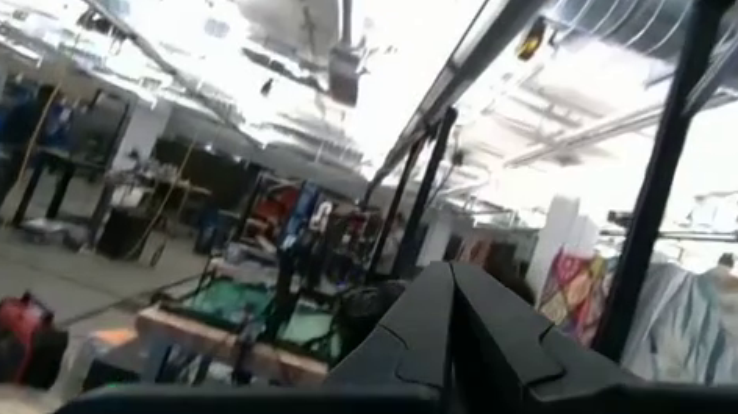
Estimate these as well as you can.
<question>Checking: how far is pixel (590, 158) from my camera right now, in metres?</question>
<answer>Maybe 4.552 m.</answer>
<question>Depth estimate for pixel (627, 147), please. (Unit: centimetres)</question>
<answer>About 414.2 cm from the camera.</answer>
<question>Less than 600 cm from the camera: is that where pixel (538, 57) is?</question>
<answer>Yes</answer>
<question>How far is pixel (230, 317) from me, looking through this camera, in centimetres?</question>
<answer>I'd estimate 191.6 cm.</answer>
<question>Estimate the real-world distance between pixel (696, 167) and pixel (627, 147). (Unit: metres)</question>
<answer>Approximately 0.593 m.</answer>
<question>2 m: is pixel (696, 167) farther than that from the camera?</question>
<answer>Yes</answer>
